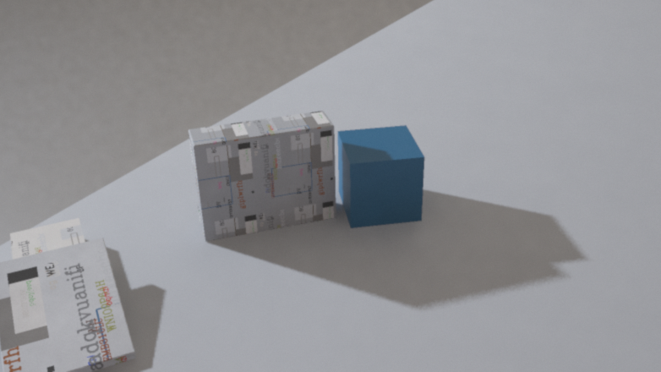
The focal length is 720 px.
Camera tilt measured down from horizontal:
30 deg
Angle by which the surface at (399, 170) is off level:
90 deg
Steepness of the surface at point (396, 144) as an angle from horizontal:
0 deg
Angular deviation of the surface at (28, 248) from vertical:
90 deg
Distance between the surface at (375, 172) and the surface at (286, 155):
0.06 m
